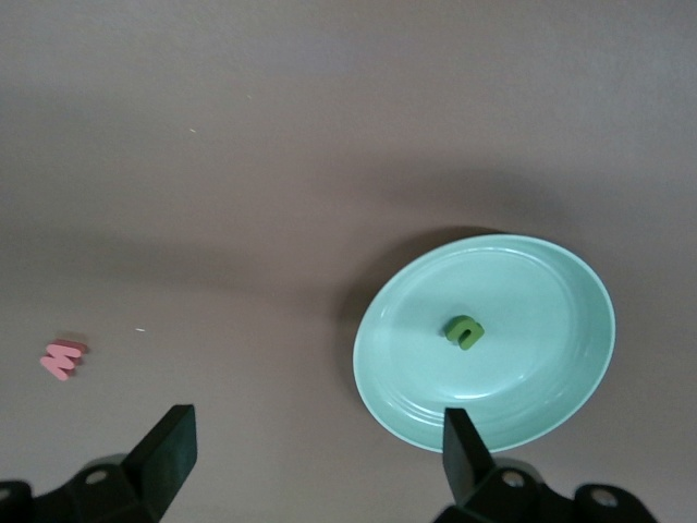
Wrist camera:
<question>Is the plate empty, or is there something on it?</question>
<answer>It has a small green object on it</answer>
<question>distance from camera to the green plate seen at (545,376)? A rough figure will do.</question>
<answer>About 35 cm</answer>
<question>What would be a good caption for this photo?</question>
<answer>A robot gripper hovers near a mint-green plate holding a small green piece, with a small pink piece off to the left.</answer>
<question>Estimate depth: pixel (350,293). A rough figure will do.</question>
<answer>About 32 cm</answer>
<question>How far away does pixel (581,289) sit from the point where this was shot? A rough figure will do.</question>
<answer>About 31 cm</answer>
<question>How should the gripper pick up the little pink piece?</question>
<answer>Pinch it gently by its sides</answer>
